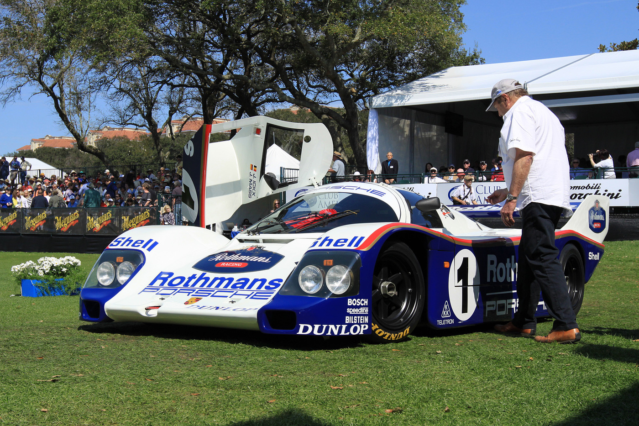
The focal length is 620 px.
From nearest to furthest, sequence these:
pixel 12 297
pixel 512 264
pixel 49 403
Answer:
pixel 49 403
pixel 512 264
pixel 12 297

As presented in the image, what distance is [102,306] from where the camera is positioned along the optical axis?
4.58 meters

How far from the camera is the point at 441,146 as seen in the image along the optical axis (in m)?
22.3

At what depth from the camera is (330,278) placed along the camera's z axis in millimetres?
3995

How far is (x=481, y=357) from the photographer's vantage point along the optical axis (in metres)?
3.72

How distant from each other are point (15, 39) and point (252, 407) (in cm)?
2874

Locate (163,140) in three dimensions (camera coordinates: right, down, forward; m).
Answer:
(-17.71, -8.17, 70.51)

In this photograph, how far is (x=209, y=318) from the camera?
409 centimetres

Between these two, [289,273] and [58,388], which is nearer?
[58,388]

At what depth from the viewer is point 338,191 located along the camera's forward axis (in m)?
5.40

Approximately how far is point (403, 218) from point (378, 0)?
1726 cm

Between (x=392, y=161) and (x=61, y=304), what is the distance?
11.5m

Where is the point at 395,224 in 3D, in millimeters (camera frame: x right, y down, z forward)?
(530, 80, 4371)

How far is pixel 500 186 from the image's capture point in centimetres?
1376

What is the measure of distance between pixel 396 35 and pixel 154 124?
18.2m

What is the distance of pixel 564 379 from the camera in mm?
3156

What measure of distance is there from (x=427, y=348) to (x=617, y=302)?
4047mm

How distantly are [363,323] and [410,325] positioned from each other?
19.1 inches

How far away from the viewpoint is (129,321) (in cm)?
513

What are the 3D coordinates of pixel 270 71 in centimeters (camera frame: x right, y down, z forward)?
(-226, -655, 2891)

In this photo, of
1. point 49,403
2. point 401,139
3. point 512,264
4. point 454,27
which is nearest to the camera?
point 49,403

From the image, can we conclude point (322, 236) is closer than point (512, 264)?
Yes

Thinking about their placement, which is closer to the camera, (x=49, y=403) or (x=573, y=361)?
(x=49, y=403)
